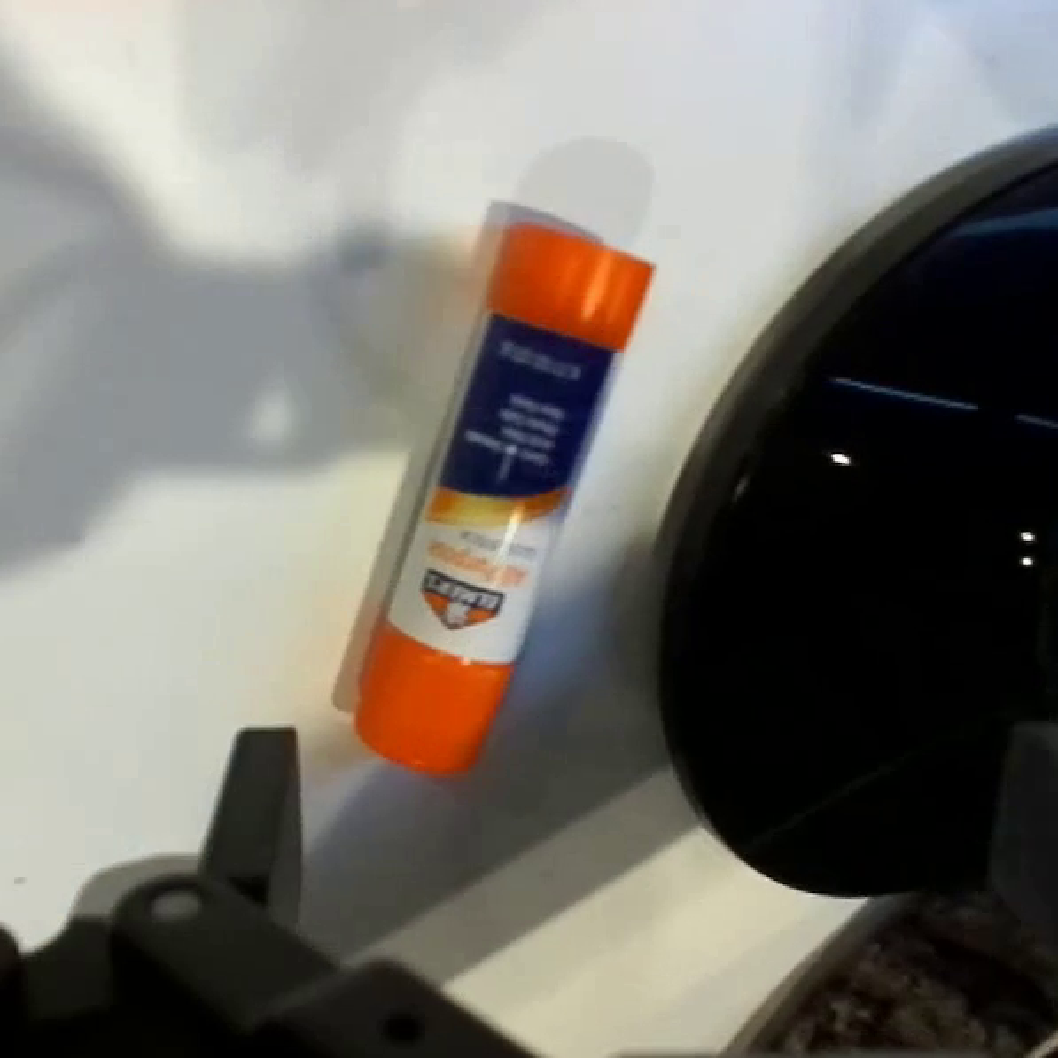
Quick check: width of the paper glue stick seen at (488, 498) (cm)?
2.4

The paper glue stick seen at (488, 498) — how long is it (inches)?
4.1

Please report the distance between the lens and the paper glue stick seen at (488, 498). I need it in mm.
240

